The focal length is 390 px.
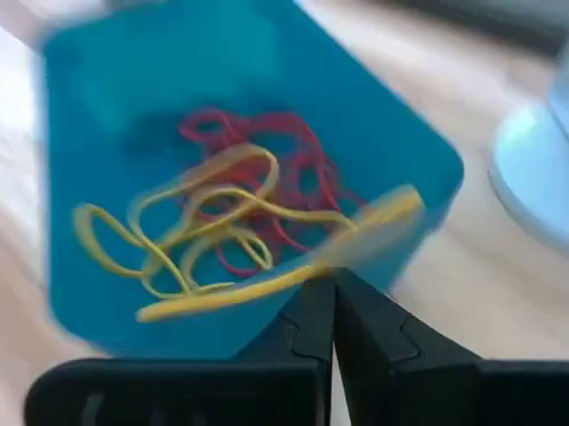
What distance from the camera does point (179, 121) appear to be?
236 millimetres

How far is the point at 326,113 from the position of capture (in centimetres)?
21.9

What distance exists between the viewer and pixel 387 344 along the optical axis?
0.208 ft

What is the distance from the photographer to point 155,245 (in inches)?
7.24

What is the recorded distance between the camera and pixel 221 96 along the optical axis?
0.241 m

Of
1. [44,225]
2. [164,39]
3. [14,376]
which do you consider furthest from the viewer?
[164,39]

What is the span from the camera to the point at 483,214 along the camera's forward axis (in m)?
0.195

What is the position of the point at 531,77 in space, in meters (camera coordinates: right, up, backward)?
(0.170, 0.093, -0.259)

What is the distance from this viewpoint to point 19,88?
283 millimetres

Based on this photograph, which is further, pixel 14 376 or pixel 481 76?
pixel 481 76

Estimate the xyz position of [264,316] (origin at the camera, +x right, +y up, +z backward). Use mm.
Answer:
(-8, -43, -160)

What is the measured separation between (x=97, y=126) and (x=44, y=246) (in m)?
0.075

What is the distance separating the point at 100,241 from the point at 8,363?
62mm

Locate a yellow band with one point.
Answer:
(260, 288)

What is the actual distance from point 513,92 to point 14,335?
12.30 inches

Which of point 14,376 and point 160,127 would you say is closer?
point 14,376

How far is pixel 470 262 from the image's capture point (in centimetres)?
18.0

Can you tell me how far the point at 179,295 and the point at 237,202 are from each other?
53 millimetres
